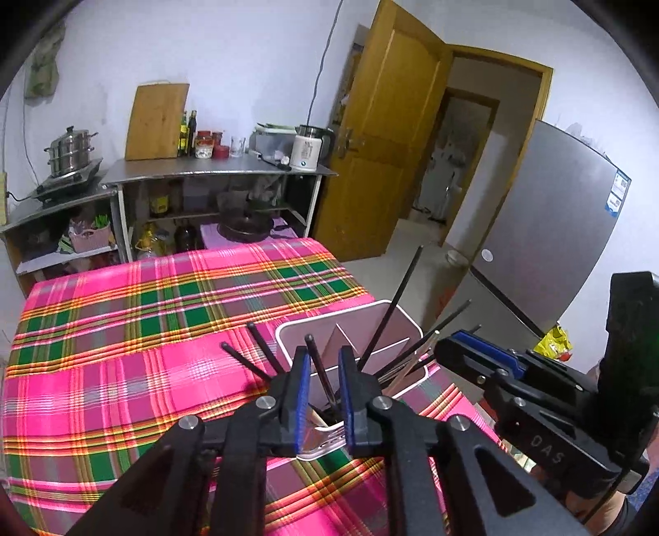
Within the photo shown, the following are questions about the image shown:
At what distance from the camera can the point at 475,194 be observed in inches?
94.09

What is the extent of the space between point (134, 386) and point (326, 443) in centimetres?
25.7

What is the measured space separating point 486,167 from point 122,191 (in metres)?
3.14

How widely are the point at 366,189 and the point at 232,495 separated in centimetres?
176.3

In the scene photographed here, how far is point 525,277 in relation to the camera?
80.3 cm

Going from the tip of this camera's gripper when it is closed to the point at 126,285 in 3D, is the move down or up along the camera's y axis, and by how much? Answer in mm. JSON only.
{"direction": "up", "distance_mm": 41}

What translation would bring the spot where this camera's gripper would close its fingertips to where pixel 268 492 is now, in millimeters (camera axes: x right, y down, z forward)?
(-63, 187, 72)

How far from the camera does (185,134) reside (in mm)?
1040

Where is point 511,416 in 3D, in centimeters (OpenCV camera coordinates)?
(8.4, 5.8, 8.2)

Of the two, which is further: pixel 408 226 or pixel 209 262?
pixel 408 226

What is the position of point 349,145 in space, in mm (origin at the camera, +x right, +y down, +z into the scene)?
(133, -835, 1315)

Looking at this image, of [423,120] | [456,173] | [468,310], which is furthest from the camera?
[456,173]

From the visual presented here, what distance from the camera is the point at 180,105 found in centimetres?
90.5

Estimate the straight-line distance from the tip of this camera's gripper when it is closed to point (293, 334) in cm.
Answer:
11.1

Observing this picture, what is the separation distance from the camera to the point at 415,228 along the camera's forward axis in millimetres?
3129

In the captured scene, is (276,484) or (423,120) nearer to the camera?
(276,484)

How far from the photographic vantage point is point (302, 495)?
0.685 feet

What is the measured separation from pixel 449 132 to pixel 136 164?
370.8 centimetres

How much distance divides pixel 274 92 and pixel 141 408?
165.2 cm

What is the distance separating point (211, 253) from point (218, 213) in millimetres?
978

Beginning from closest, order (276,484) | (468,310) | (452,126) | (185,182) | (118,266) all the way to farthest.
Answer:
(276,484), (118,266), (468,310), (185,182), (452,126)

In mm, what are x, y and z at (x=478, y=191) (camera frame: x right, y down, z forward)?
(1720, -1102, 2347)

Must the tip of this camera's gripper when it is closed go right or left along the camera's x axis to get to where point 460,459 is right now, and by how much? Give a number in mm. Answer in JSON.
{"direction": "right", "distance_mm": 36}

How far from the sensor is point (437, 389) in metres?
0.36

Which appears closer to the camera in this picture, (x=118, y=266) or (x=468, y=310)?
(x=118, y=266)

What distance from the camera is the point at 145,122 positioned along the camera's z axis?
0.86 meters

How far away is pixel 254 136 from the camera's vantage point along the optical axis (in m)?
1.28
